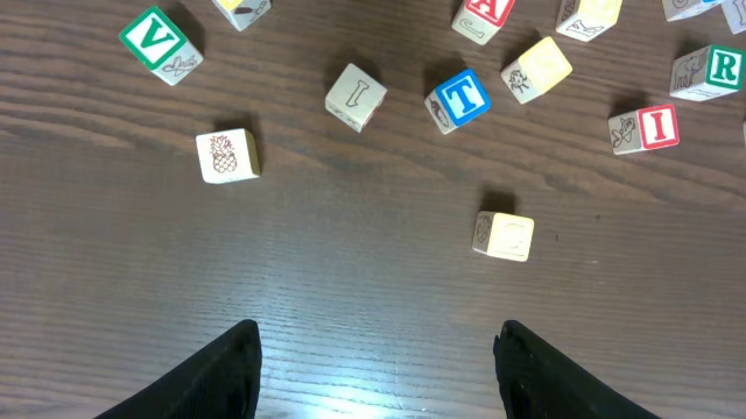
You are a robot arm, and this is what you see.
Query: Quick check: width of the yellow block seen at column 544, row 64?
A. 0.3 in
B. 0.6 in
C. 1.1 in
Result: C
Query: Give the depth of the plain wooden cube seen at column 226, row 147 relative to the camera.
A. 1.2 in
B. 9.3 in
C. 2.4 in
D. 4.7 in
Result: B
Query: Judging from the image, how far is the plain wooden cube seen at column 226, row 147 from the yellow block seen at column 544, row 64?
A. 6.0 in
B. 12.3 in
C. 8.6 in
D. 17.6 in
Result: C
